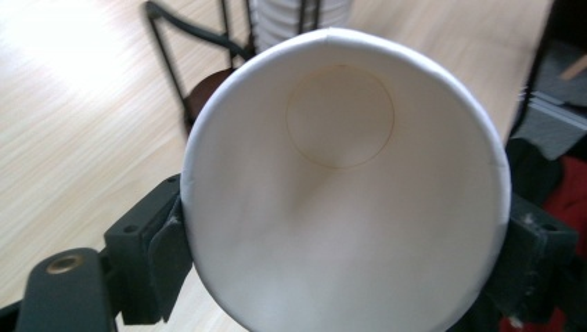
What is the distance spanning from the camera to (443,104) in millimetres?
71

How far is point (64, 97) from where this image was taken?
0.889 ft

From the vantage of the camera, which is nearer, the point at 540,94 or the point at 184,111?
the point at 184,111

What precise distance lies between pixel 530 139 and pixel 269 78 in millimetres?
1325

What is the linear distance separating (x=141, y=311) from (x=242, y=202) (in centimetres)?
4.0

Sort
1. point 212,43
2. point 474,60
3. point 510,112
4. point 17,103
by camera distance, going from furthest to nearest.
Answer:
point 474,60 → point 510,112 → point 17,103 → point 212,43

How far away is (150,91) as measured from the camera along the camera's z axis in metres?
0.281

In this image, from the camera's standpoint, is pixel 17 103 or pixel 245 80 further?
pixel 17 103

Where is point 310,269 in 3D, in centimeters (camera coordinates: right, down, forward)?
(0.6, 3.3, 9.8)

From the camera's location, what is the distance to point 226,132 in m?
0.079

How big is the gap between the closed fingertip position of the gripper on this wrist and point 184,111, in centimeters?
16.6

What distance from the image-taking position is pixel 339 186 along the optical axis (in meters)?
0.121

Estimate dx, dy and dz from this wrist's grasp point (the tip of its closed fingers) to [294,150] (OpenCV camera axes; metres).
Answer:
(-0.009, -0.014, 0.008)

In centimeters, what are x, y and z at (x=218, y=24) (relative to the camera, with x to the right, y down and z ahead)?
(-8.4, -15.8, 33.3)

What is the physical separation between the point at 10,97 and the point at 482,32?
0.502m

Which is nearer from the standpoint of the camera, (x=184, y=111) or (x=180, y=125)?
(x=184, y=111)

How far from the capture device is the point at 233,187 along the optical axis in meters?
0.091

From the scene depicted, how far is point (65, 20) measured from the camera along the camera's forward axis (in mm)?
316

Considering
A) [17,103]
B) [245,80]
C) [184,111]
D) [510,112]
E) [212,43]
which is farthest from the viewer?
[510,112]

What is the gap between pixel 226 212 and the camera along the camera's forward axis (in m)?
0.089

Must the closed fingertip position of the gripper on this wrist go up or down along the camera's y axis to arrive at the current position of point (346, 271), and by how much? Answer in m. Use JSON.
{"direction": "down", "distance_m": 0.026}

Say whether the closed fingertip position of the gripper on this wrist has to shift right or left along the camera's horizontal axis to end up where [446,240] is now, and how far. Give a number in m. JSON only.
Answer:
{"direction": "right", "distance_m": 0.032}

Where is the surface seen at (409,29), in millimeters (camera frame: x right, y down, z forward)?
(136, -162, 353)

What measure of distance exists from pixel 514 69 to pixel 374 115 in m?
0.327

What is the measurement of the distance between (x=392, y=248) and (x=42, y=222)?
252 millimetres

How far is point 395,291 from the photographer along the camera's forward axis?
87 millimetres

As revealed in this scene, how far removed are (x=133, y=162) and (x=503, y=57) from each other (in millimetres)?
406
